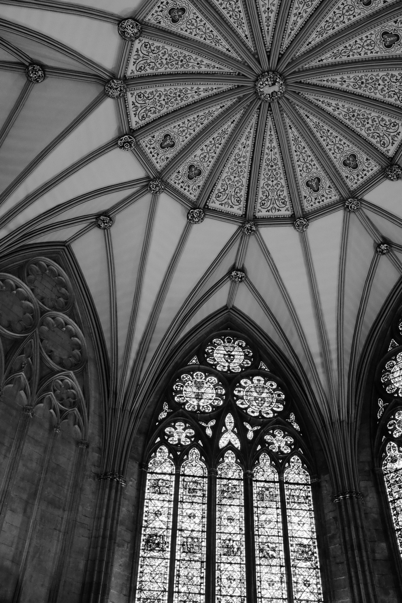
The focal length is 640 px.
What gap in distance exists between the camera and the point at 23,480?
1298cm

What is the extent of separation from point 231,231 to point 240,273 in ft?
4.02

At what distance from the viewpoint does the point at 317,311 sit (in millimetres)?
16984

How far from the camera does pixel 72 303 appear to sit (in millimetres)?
16141

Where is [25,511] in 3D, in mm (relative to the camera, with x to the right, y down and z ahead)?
(-3498, 4205, 12711)

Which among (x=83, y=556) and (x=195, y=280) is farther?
(x=195, y=280)

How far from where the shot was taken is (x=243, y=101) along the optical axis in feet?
51.2

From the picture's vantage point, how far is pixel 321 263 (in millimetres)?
16859

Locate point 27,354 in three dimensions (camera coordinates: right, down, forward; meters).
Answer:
(-3.94, 1.20, 14.45)

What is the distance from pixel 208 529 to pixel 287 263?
23.2ft

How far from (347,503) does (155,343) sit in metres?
6.16

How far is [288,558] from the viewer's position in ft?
47.6

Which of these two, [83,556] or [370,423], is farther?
[370,423]

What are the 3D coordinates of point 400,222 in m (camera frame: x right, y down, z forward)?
(4.93, -1.94, 15.69)

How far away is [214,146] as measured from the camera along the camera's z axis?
16078mm

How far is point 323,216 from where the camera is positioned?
650 inches

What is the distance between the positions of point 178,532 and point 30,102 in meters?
10.1

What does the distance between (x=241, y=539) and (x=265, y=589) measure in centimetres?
118

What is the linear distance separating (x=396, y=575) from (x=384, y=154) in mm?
9647

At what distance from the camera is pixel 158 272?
1672 cm

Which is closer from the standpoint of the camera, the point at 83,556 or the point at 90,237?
the point at 83,556
